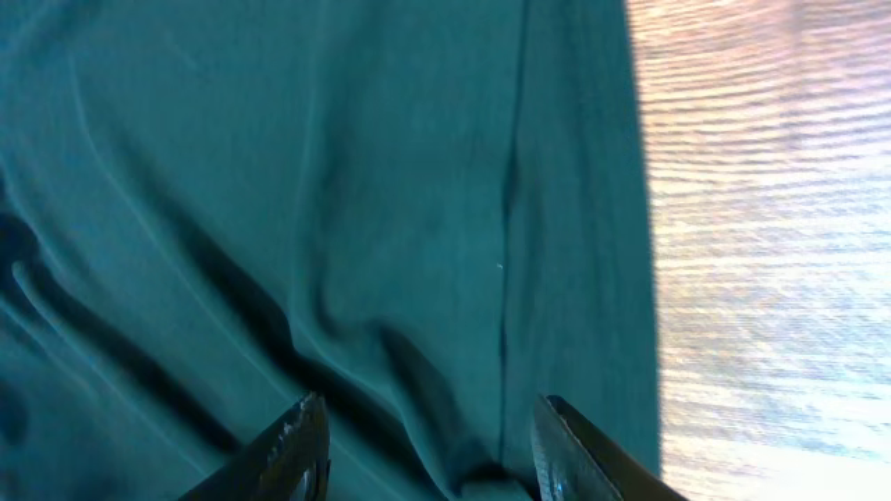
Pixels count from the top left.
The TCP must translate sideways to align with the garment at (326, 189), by 5.6 centimetres to the left.
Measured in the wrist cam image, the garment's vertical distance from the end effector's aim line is 0.7 centimetres up.
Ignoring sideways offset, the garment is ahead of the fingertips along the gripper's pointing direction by 13.8 centimetres.
